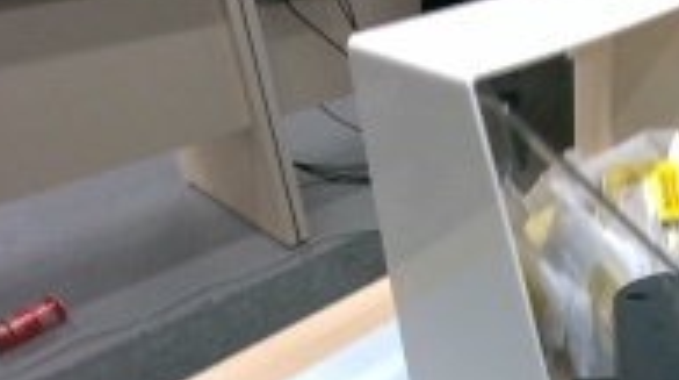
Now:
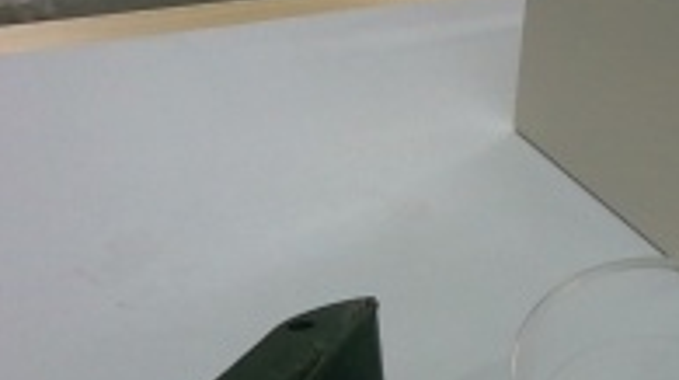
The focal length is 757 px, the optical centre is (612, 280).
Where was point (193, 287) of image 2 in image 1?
out of view
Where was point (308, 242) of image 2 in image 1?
out of view
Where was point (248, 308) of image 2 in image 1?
out of view
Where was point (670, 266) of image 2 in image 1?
out of view
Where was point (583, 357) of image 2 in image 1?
out of view
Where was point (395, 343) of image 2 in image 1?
out of view
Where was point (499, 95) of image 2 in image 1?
out of view
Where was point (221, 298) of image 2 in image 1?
out of view
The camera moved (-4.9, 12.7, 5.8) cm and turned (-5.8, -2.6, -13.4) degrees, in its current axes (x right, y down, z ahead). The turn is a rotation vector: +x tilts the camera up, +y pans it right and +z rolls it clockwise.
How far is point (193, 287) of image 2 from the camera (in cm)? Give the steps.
Match in image 1: out of view, so can't triangulate
Estimated depth ≈ 25.5 cm
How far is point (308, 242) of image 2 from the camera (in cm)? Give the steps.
Match in image 1: out of view, so can't triangulate
Estimated depth ≈ 28.1 cm
